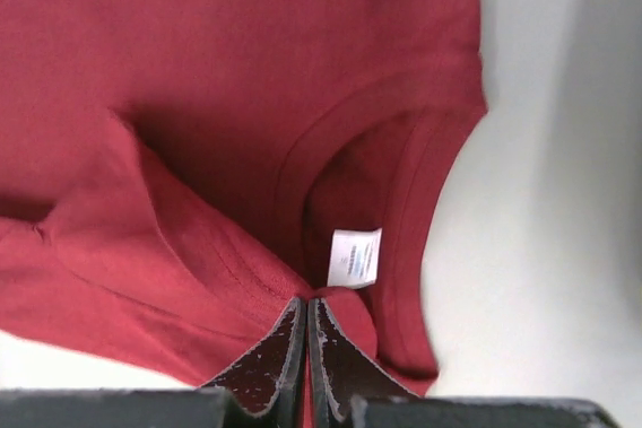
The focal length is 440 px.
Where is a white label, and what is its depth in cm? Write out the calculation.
Position in the image: (353, 256)
Edge pixels: (330, 255), (378, 260)
Size in the image = sqrt((378 - 330)**2 + (260 - 255)**2) = 48 px
Physical size ~ 2.8 cm
Depth = focal length * physical size / size in the image = 440 * 2.8 / 48 = 25.7 cm
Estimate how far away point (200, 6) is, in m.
0.221
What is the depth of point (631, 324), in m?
0.231
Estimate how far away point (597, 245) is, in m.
0.219
